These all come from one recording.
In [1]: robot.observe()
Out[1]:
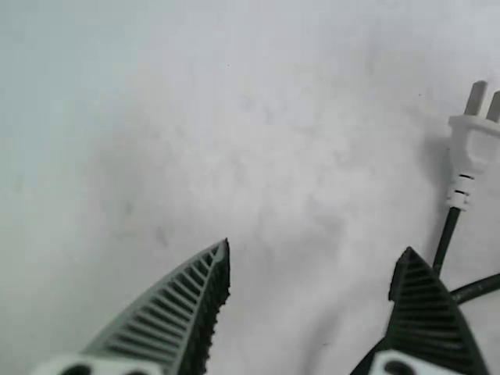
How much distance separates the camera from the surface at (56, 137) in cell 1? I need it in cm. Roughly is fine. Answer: 21 cm
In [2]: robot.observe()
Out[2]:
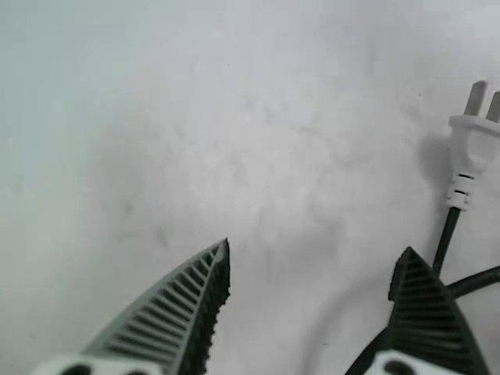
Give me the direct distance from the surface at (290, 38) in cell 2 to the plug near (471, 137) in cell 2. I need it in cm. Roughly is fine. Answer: 11 cm
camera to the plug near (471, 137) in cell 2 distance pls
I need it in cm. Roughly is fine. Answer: 16 cm
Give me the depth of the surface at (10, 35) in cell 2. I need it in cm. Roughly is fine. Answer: 25 cm
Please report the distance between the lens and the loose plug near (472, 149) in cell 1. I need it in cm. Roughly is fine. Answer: 16 cm
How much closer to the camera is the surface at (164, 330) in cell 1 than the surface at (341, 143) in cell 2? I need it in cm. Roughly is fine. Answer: 9 cm
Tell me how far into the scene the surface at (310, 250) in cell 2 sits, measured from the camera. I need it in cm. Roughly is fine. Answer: 16 cm
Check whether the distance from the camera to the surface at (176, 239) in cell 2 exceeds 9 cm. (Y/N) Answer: Y
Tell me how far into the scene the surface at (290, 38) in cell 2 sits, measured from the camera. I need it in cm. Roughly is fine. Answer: 20 cm
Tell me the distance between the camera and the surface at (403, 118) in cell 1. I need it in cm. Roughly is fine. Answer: 17 cm
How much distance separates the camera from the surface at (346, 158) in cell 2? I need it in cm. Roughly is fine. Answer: 17 cm
